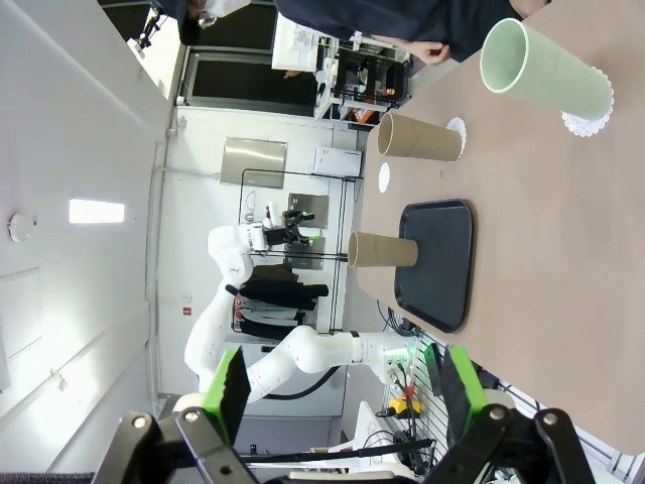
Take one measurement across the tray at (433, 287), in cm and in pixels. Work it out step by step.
Actual size ≈ 26.6 cm
Edges: (429, 322), (439, 202)
Size in the image = √((439 - 429)² + (322 - 202)²) = 120 px
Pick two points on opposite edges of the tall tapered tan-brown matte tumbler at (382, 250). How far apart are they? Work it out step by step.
Actual size ≈ 6.9 cm
Edges: (382, 236), (382, 265)
Size in the image = 265 - 236 = 29 px
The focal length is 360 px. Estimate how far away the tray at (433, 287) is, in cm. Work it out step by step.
Distance = focal length × actual size / size in the image = 360 × 26.6 / 120 = 79.8 cm
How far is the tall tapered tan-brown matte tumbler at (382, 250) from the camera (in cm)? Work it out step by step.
Distance = focal length × actual size / size in the image = 360 × 6.9 / 29 = 85.7 cm
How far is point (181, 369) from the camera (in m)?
4.704
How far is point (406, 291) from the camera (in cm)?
90.5
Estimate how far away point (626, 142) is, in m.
0.298
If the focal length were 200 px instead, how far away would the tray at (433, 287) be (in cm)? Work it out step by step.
Distance = focal length × actual size / size in the image = 200 × 26.6 / 120 = 44.3 cm
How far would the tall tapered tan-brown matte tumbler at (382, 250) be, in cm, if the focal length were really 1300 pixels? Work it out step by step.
Distance = focal length × actual size / size in the image = 1300 × 6.9 / 29 = 309.3 cm
